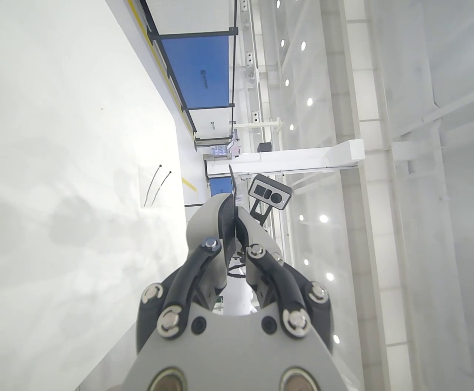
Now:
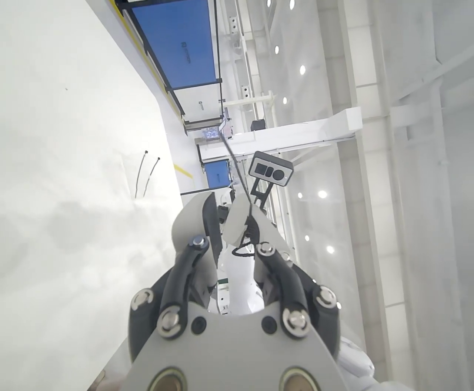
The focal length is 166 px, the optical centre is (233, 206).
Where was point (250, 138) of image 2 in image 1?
[256, 159]
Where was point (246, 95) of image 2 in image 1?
[256, 120]
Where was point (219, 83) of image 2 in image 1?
[231, 107]
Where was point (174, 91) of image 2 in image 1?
[190, 110]
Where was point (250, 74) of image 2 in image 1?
[260, 101]
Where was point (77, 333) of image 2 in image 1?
[68, 334]
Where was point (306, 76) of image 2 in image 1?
[312, 107]
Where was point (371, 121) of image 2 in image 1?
[373, 153]
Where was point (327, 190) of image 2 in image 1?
[329, 215]
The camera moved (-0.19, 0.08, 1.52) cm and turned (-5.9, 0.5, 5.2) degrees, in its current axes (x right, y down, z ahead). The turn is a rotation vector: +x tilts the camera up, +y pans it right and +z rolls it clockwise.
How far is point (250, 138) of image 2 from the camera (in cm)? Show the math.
Match in image 1: (256, 159)
Lens distortion: small
Without the rotation = (256, 159) rotated by (5.9, -0.5, -5.2) degrees = (250, 138)
Shift in x = 250 − 250 = 0 px, too small to triangulate
Estimated depth ≈ 354.3 cm
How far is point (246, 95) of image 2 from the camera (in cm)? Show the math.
Match in image 1: (256, 120)
Lens distortion: small
Without the rotation = (256, 120) rotated by (5.9, -0.5, -5.2) degrees = (247, 95)
Shift in x = 247 − 246 = 1 px, too small to triangulate
Estimated depth ≈ 539.3 cm
